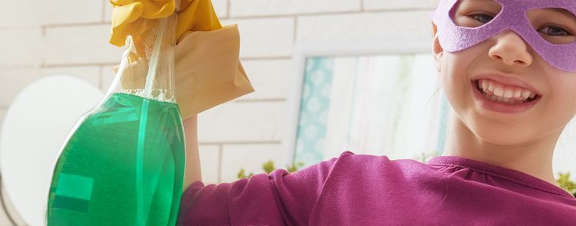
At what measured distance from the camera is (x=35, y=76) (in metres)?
2.90

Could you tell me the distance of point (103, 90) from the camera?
9.29ft

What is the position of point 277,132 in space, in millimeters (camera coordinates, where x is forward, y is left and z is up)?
(2735, 23, -42)

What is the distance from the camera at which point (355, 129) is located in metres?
2.62

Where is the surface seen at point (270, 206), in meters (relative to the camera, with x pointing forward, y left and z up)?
(1.12, 0.02, -0.08)

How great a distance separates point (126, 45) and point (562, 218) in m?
0.40

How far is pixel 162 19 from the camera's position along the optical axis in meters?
1.07

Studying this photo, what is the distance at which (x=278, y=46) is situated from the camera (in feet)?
9.04

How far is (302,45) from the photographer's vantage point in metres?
2.72

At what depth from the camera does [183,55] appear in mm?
1086

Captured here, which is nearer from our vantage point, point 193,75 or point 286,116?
point 193,75

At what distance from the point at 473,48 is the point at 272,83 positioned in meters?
1.63

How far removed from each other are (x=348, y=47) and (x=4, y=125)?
736 millimetres

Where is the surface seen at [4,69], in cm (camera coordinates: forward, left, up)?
(290, 66, 10)

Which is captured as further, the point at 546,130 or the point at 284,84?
the point at 284,84

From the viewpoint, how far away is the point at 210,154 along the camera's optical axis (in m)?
2.79

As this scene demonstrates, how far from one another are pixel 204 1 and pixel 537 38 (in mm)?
287

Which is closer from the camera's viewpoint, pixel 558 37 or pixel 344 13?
pixel 558 37

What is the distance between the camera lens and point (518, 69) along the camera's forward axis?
1116 mm

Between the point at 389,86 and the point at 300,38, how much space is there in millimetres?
242

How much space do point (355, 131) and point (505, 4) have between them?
4.94 ft
